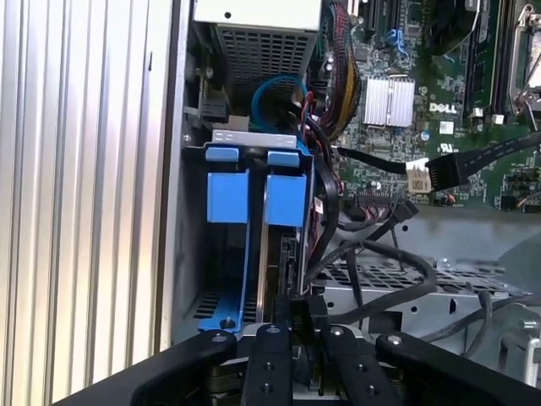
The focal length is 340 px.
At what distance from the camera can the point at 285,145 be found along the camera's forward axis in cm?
17.4

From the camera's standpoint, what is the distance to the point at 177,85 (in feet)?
0.52

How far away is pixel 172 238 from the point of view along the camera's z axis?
0.540 feet

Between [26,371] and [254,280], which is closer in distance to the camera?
[254,280]

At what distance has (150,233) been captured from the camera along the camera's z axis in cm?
33.2

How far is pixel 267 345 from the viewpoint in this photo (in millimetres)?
102

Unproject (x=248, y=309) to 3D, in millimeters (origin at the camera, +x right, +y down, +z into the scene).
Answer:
(-15, 67, 217)

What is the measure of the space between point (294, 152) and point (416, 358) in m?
0.11

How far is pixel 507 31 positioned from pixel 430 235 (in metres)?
0.20

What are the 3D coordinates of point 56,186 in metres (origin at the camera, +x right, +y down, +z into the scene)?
(-0.212, -0.020, 0.326)

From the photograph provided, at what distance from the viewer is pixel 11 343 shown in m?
0.33

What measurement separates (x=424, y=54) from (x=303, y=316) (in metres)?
0.28

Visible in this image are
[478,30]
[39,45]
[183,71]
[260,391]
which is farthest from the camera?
[39,45]

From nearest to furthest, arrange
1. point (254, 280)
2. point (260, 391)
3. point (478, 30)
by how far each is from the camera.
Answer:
point (260, 391) < point (254, 280) < point (478, 30)

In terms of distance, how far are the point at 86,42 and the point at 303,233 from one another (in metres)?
0.30

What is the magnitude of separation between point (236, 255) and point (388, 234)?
148 millimetres

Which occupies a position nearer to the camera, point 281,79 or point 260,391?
point 260,391

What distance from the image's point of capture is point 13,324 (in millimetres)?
332

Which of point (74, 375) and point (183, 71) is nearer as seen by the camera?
point (183, 71)

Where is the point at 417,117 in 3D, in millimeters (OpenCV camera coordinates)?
(137, -84, 311)

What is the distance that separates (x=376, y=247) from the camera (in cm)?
31.2

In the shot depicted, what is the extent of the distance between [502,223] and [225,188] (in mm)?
300

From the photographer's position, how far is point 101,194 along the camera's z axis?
328mm
